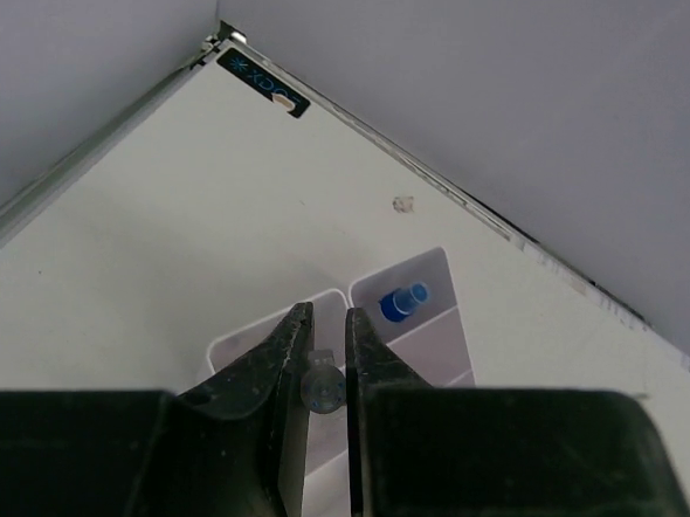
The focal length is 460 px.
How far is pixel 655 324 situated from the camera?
2.059 ft

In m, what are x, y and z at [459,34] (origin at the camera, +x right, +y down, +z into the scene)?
(0.112, -0.219, 0.449)

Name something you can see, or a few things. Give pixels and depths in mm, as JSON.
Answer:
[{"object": "bottle", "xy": [400, 302], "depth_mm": 337}]

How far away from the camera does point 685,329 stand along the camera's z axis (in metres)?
0.61

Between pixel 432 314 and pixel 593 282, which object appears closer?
pixel 432 314

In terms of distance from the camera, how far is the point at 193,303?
0.40 meters

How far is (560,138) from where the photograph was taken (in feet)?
1.60

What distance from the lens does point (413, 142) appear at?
0.58 metres

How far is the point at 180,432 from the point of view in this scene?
43 millimetres

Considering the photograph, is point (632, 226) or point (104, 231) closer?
point (104, 231)

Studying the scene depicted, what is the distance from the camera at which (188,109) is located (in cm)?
47.3

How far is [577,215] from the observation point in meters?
0.56

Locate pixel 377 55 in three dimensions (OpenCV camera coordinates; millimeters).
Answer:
(35, -222, 505)

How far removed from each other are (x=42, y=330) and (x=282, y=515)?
1.127 feet

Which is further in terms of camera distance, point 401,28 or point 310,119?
point 310,119

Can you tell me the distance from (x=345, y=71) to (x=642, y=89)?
0.998 ft

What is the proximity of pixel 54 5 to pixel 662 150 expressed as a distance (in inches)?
21.13

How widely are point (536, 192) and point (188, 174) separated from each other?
0.40 meters
